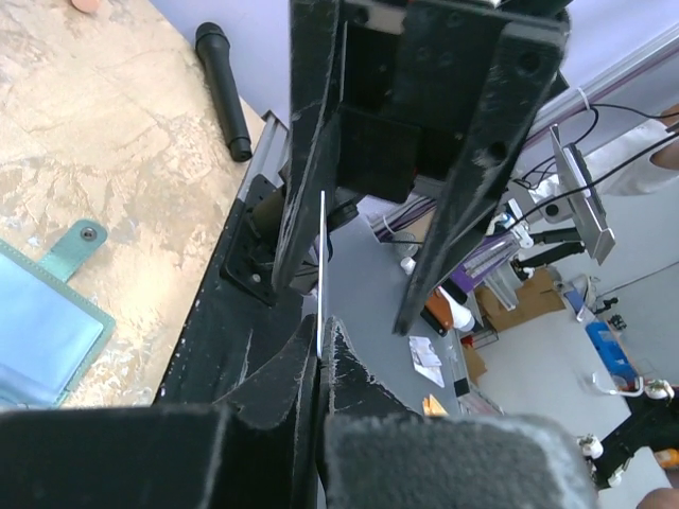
Input: Which is further into the scene, the surface at (291,443) or the surface at (273,18)?
A) the surface at (273,18) B) the surface at (291,443)
Output: A) the surface at (273,18)
Input: Please give distance of the surface at (384,82) from the surface at (75,321).
A) 23.9 cm B) 16.5 cm
Output: A) 23.9 cm
Input: The surface at (639,361) — depth?
A) 244.5 cm B) 164.5 cm
Output: A) 244.5 cm
Input: How far is the surface at (75,321) from where the picture was taken?
A) 9.6 cm B) 26.3 cm C) 15.9 cm D) 43.5 cm
Output: B) 26.3 cm
Input: Estimate the distance that separates the surface at (273,18) and the surface at (154,346).
A) 112.6 cm B) 51.3 cm
Output: B) 51.3 cm
Input: Depth reading at the surface at (384,82)?
A) 18.6 cm B) 149.6 cm C) 74.7 cm D) 37.3 cm
Output: A) 18.6 cm
Input: The surface at (653,40) and the surface at (639,361): distance?
A) 86.6 cm B) 243.5 cm C) 51.7 cm D) 145.2 cm
Output: B) 243.5 cm
